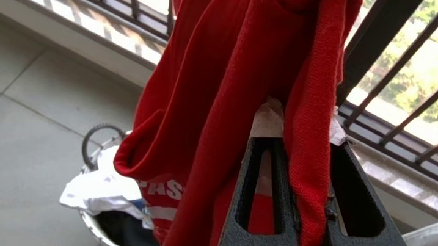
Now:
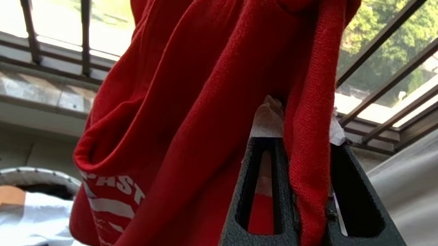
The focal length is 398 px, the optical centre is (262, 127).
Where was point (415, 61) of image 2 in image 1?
out of view
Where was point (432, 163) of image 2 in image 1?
out of view
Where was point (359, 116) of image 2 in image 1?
out of view
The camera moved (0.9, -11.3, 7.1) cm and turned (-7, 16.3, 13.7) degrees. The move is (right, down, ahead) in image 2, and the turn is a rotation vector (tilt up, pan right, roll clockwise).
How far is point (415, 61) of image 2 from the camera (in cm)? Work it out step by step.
Same point in image 1: out of view, so can't triangulate
Depth by eye ≈ 94.3 cm
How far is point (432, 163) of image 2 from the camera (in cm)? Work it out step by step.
Same point in image 1: out of view, so can't triangulate
Depth by eye ≈ 57.6 cm
